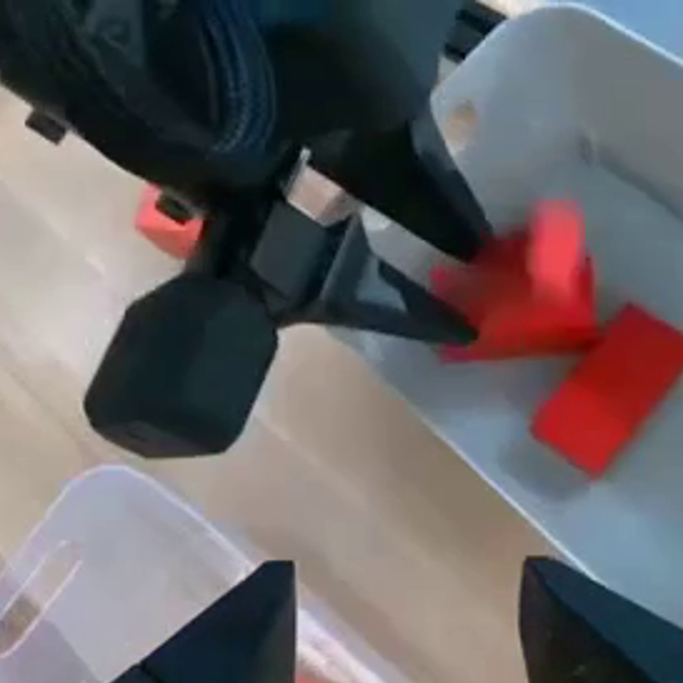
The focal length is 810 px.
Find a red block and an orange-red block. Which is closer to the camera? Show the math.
Red block: at (594, 414), depth ≈ 30.8 cm
Orange-red block: at (166, 226), depth ≈ 37.2 cm
Depths: 30.8 < 37.2
Closer: red block
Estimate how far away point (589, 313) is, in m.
0.306
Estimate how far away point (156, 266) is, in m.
0.410
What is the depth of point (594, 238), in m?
0.336
